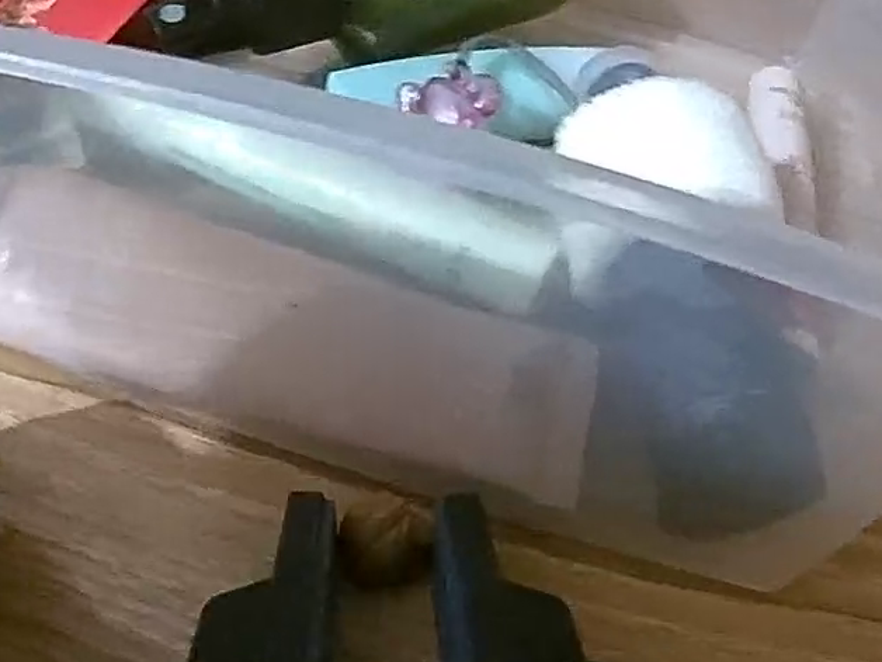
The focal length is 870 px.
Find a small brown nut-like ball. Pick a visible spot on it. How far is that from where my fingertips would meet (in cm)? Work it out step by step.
Where the fingertips would meet: at (379, 549), depth ≈ 12.9 cm
Small brown nut-like ball: at (385, 540), depth ≈ 12.7 cm
Forward = object depth - fingertip depth = 12.7 - 12.9 = -0.2 cm
Right of the fingertips ≈ 0.1 cm
Down from the fingertips ≈ -0.2 cm
Total distance = √(forward² + right² + down²) = √((-0.2)² + 0.1² + (-0.2)²) = 0.3 cm
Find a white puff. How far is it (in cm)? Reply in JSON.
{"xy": [670, 144], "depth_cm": 13.1}
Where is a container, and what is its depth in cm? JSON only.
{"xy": [271, 314], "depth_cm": 10.8}
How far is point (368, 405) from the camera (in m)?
0.119
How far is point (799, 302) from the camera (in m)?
0.072
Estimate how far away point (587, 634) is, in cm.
12.2
